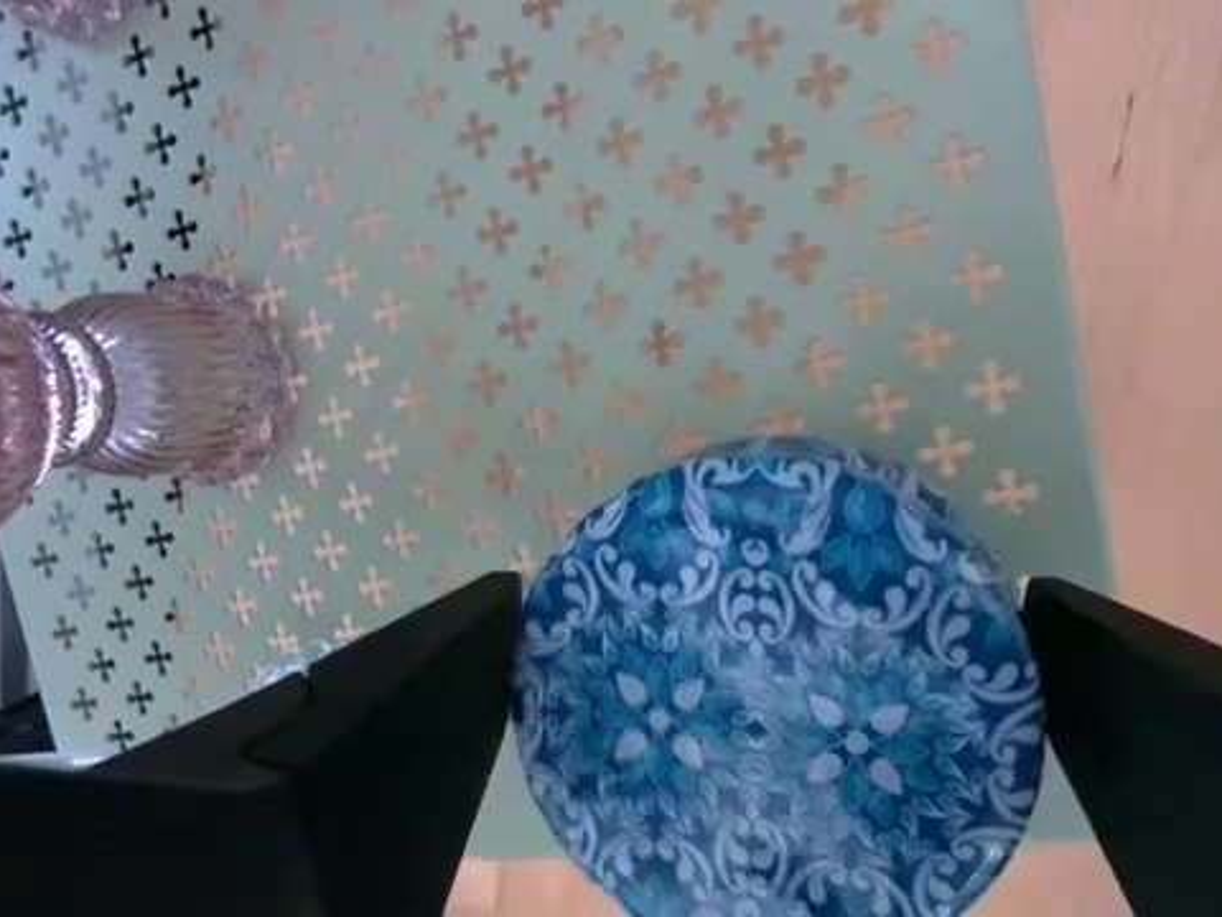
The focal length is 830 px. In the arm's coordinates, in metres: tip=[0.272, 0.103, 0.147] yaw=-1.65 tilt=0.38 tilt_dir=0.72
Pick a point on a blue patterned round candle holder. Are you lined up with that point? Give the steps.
Blue patterned round candle holder: at (777, 676)
Going straight down, the gripper lands at: (768, 610)
Gap right in the picture: about 0.003 m
Gap up in the picture: about -0.006 m
Picture right, in the arm's axes = (cos(yaw), sin(yaw)) = (cos(-1.65), sin(-1.65)) = (-0.079, -0.997)
Picture up, in the arm's axes = (-sin(yaw), cos(yaw)) = (0.997, -0.079)
Move = gap right * picture right + gap up * picture up = 0.003 * (-0.079, -0.997) + (-0.006) * (0.997, -0.079) = (-0.006, -0.003) m
Goal = tip + move = (0.272, 0.103) + (-0.006, -0.003) = (0.266, 0.100) m
Distance to move = sqrt((-0.006)^2 + (-0.003)^2) = 0.007 m
Lined up (within 0.02 m)? 0.007 < 0.02, so yes
